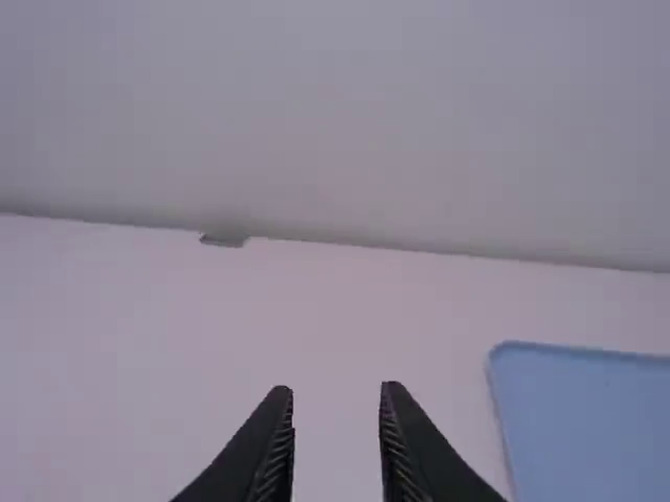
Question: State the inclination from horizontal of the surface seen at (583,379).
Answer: 0°

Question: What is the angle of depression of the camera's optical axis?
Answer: 35°

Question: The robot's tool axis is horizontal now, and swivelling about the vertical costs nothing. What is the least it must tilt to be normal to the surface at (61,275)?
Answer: 90°

